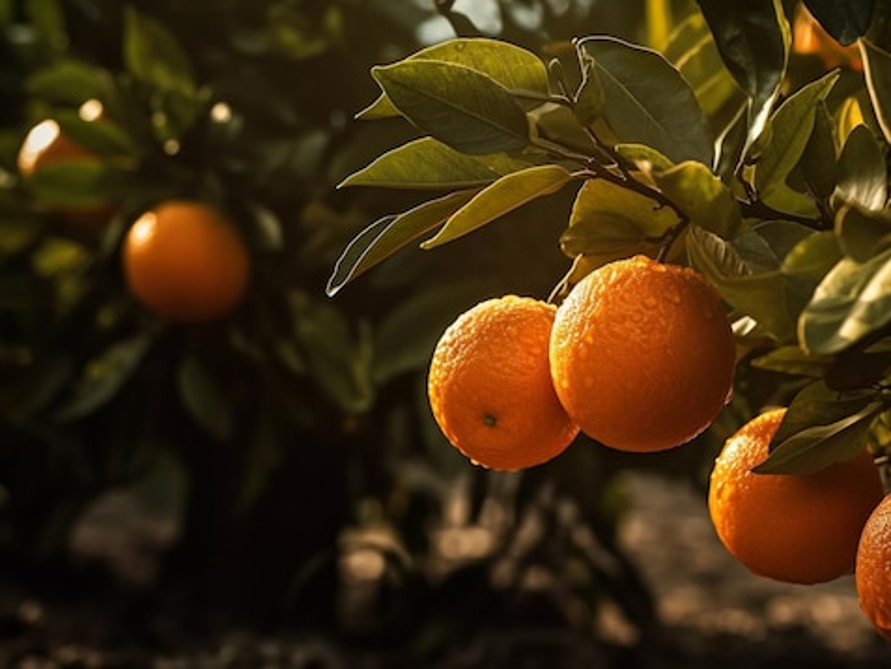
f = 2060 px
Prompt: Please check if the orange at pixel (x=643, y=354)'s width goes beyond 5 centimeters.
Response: yes

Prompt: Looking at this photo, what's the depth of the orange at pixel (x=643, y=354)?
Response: 784 millimeters

